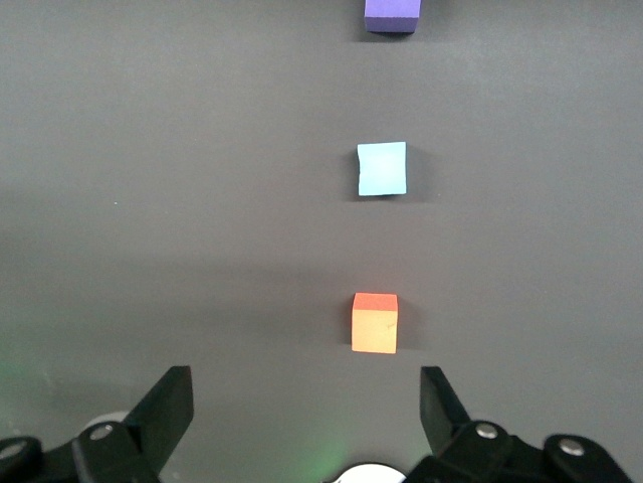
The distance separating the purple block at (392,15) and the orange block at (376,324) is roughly 375 mm.
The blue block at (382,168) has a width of 59 mm.
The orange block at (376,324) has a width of 62 mm.
